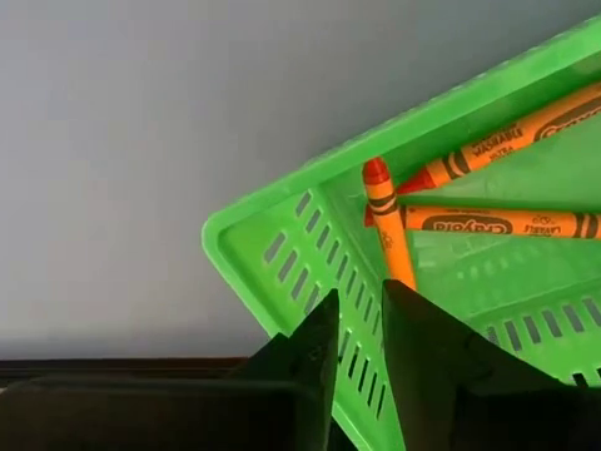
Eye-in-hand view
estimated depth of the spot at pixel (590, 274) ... 143 millimeters
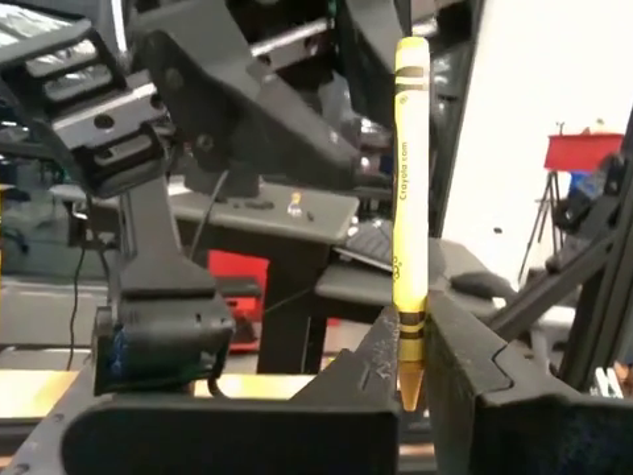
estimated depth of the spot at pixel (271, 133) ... 126 millimeters
